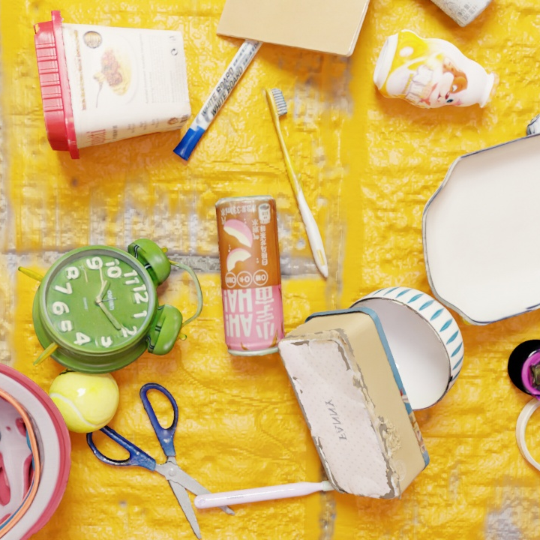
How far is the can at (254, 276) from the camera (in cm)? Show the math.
Edges: (245, 197), (256, 356)
Physical size parallel to the image plane ≈ 15.1 cm
Size in the image = √((256 - 245)² + (356 - 197)²) = 159 px
Focal length ≈ 690 px
Depth = focal length · physical size / size in the image = 690 · 15.1 / 159 = 65.5 cm
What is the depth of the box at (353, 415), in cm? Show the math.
Edges: (319, 312), (391, 499)
Physical size parallel to the image plane ≈ 18.4 cm
Size in the image = √((391 - 319)² + (499 - 312)²) = 200 px
Depth = focal length · physical size / size in the image = 690 · 18.4 / 200 = 63.5 cm
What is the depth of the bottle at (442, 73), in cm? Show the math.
Edges: (378, 58), (491, 92)
Physical size parallel to the image plane ≈ 11.0 cm
Size in the image = √((491 - 378)² + (92 - 58)²) = 118 px
Depth = focal length · physical size / size in the image = 690 · 11.0 / 118 = 64.3 cm
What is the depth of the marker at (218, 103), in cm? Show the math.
Edges: (254, 40), (180, 157)
Physical size parallel to the image plane ≈ 13.2 cm
Size in the image = √((254 - 180)² + (157 - 40)²) = 138 px
Depth = focal length · physical size / size in the image = 690 · 13.2 / 138 = 66.0 cm
